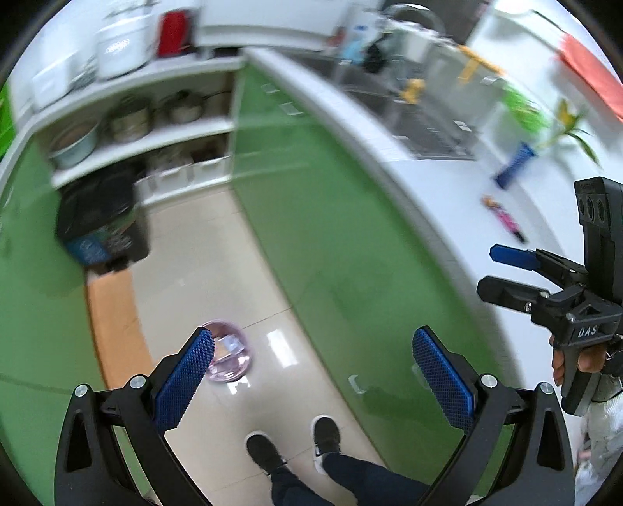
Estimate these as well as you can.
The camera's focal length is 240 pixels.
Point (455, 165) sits 47.5 centimeters from the camera.
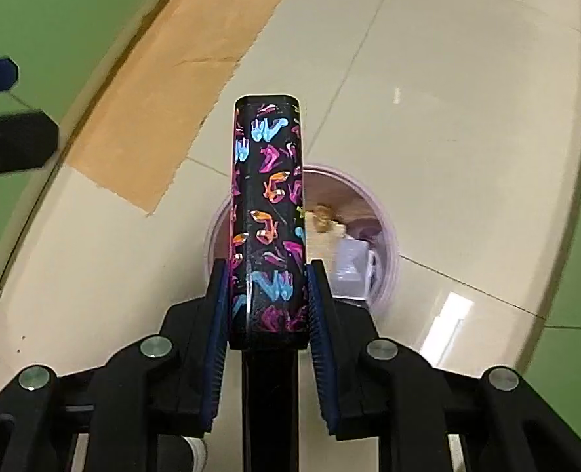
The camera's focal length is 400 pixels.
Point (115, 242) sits 69.8 centimeters from the camera.
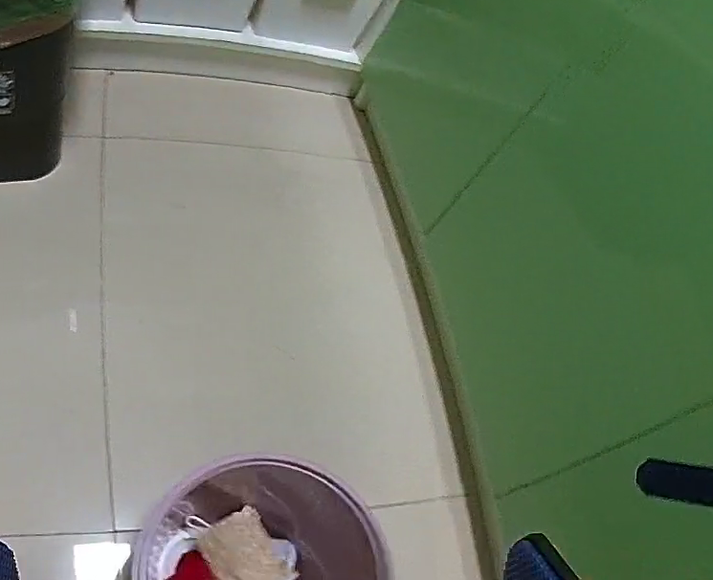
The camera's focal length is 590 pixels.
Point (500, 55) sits 72.5 centimeters from the camera.
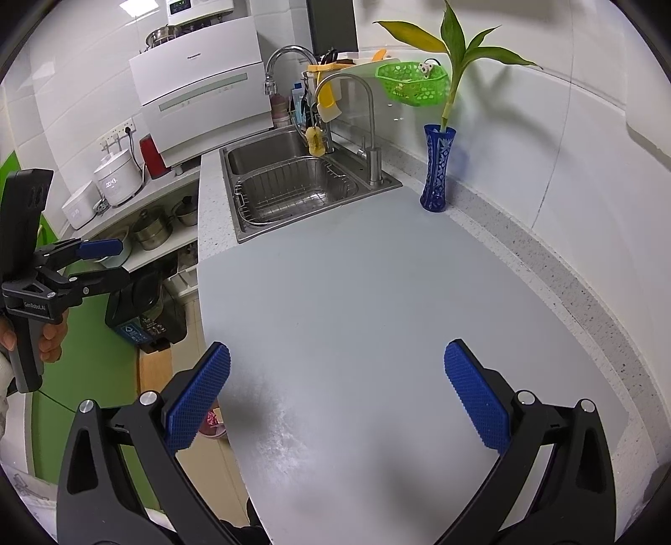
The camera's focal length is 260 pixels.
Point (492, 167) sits 38.0 centimeters from the camera.
